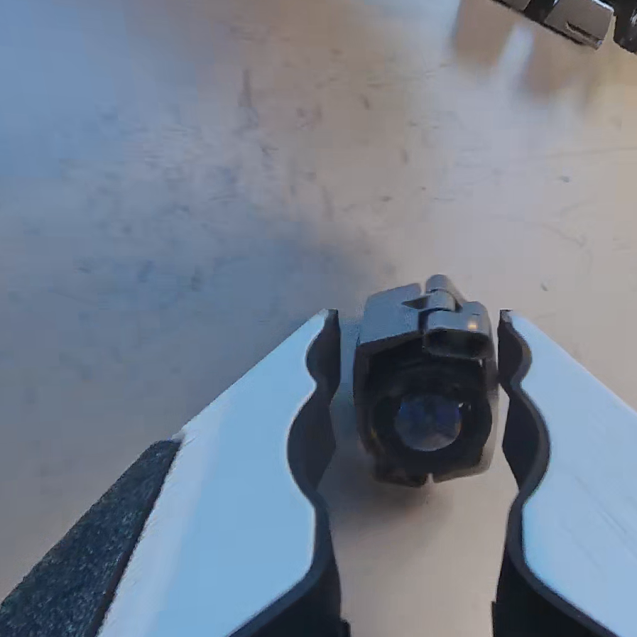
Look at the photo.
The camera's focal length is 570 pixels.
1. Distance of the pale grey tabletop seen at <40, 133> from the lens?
I'd estimate 18.8 centimeters.
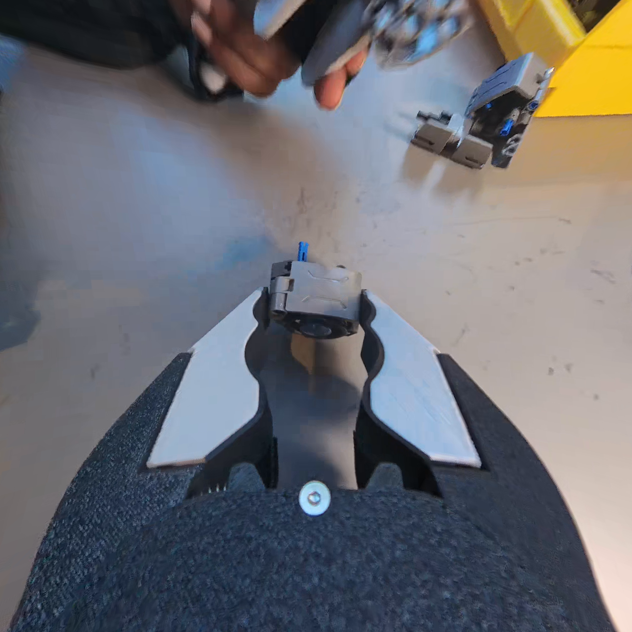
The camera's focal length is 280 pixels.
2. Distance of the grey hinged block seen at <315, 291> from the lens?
I'd estimate 12.4 centimeters.
